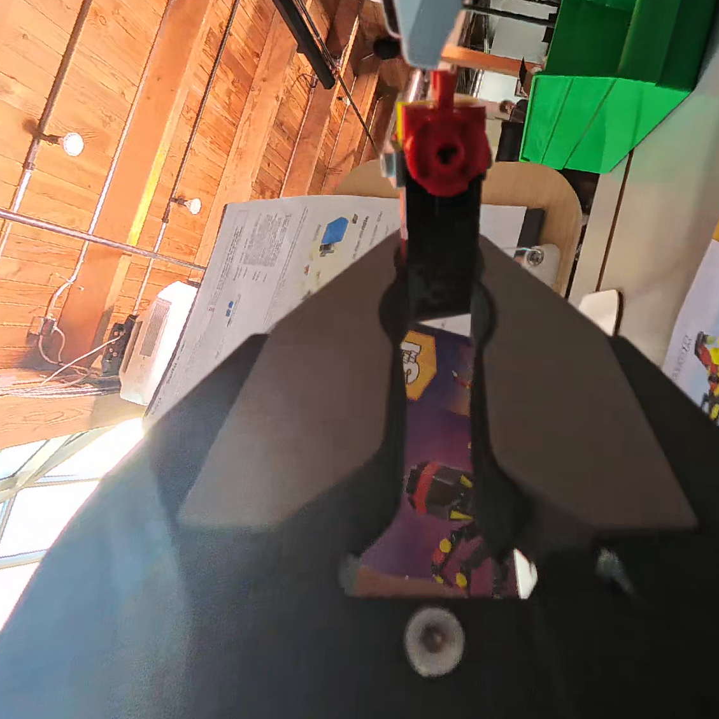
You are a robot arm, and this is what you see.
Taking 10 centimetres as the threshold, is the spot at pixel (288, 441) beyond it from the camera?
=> nope
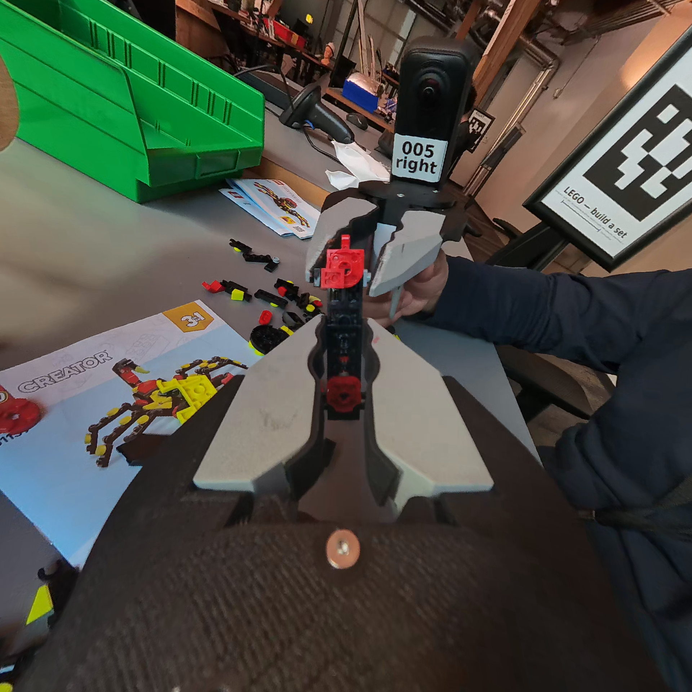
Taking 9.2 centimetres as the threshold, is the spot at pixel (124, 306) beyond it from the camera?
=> yep
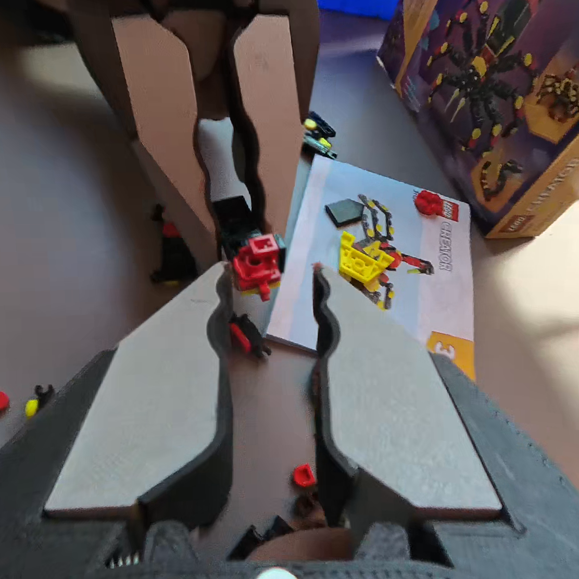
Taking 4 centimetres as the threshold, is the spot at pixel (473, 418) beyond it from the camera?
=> yep
